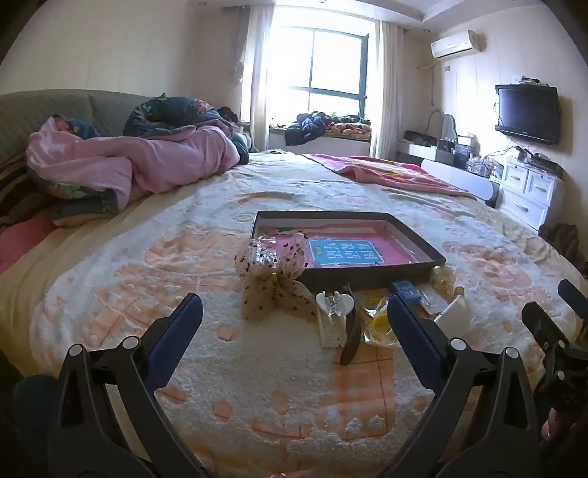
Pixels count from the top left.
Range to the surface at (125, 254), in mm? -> About 329mm.
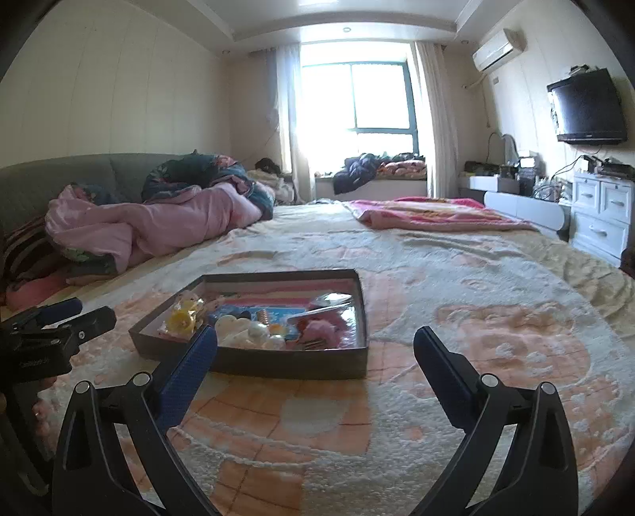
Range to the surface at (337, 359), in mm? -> About 211mm.
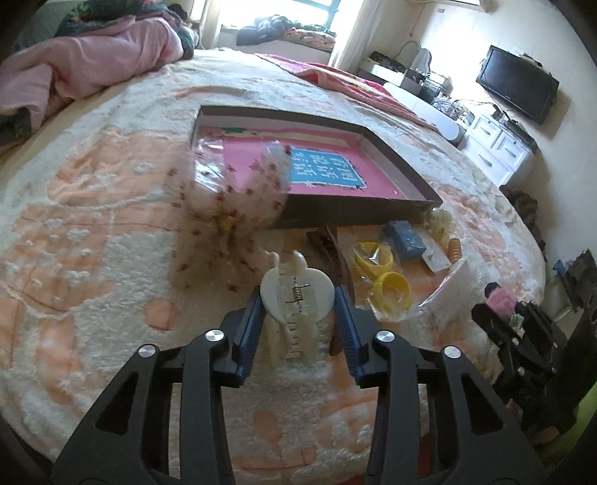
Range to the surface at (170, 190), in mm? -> About 194mm.
